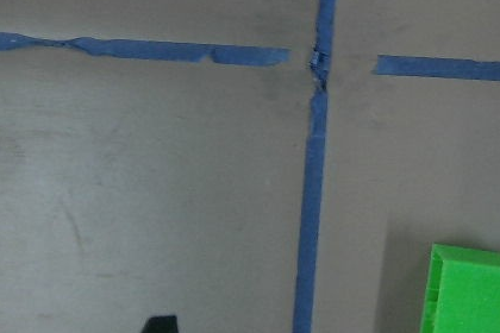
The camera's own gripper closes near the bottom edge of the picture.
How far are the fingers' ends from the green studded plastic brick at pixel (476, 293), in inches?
4.7 inches
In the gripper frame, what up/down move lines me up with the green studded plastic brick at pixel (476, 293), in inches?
down 1.2 inches
